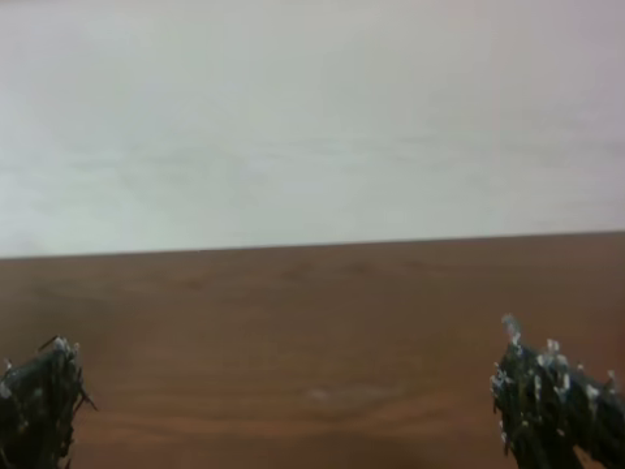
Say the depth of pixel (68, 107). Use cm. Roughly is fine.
55
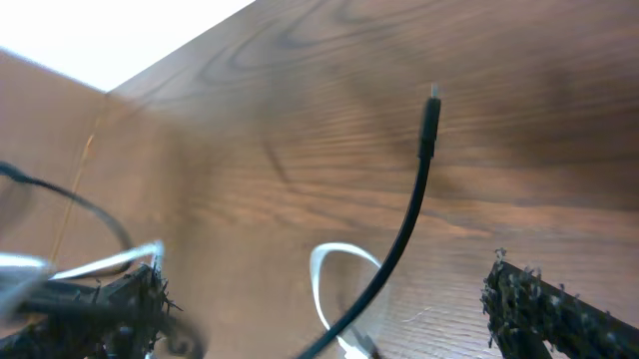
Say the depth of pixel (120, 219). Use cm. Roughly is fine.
60
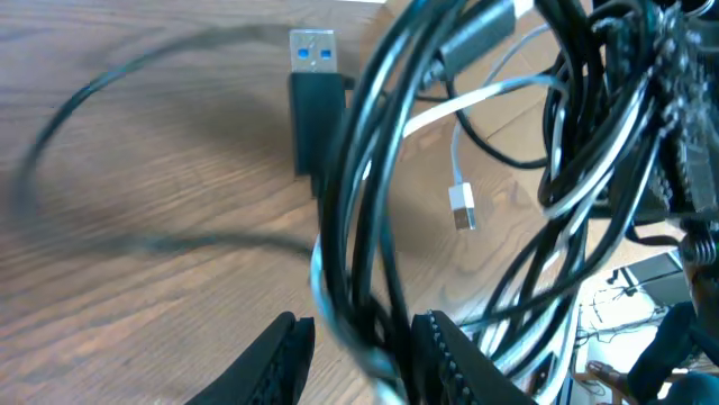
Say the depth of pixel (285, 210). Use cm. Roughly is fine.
41
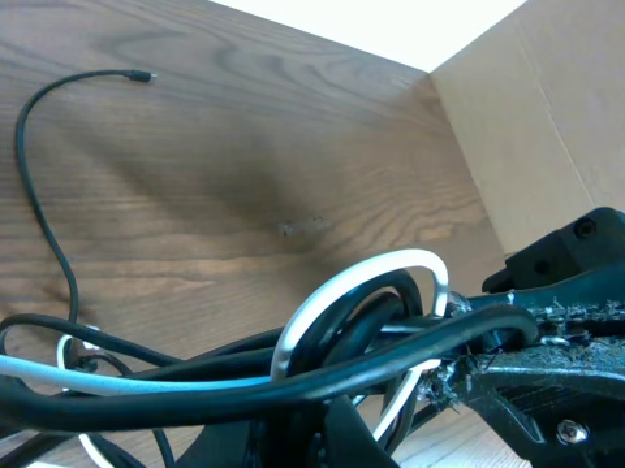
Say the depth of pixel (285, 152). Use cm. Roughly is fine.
51
